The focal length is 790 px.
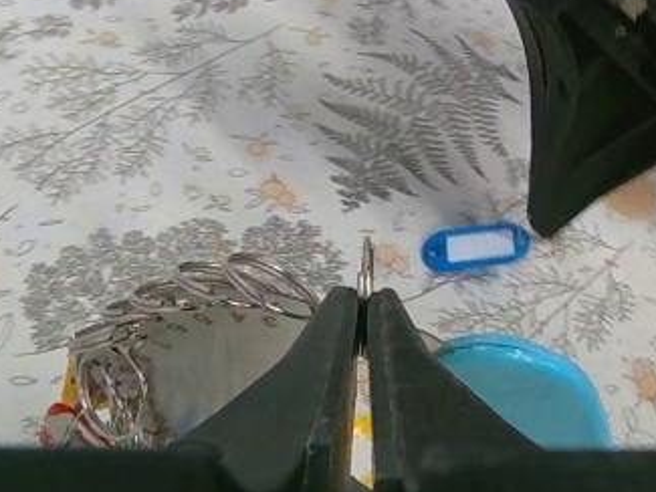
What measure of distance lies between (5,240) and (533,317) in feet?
0.749

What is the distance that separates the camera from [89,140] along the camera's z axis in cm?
35.5

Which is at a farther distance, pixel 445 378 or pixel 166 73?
pixel 166 73

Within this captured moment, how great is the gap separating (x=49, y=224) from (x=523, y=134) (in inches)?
9.73

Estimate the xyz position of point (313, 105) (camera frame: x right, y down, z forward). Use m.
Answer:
(-0.007, -0.072, 0.399)

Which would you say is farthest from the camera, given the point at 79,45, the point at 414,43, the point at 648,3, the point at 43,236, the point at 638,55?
the point at 414,43

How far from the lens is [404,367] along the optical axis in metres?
0.103

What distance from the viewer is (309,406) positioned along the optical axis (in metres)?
0.091

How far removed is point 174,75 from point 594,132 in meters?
0.203

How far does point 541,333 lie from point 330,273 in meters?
0.100

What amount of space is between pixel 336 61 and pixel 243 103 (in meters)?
0.064

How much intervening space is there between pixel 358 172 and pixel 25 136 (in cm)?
15.1

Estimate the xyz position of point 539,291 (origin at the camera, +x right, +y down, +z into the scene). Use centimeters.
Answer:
(10.0, 2.1, 36.7)

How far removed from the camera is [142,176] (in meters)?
0.351

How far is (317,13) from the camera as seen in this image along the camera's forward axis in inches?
17.29

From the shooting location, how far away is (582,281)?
1.236 ft

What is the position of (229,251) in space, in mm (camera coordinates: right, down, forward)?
(-42, 2, 339)

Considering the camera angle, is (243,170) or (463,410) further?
(243,170)

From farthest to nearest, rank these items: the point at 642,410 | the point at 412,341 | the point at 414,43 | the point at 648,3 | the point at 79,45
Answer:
the point at 414,43, the point at 79,45, the point at 642,410, the point at 648,3, the point at 412,341

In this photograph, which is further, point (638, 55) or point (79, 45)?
point (79, 45)

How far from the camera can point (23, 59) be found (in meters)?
0.371

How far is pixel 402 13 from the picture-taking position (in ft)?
1.501

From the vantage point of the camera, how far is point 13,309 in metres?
0.304
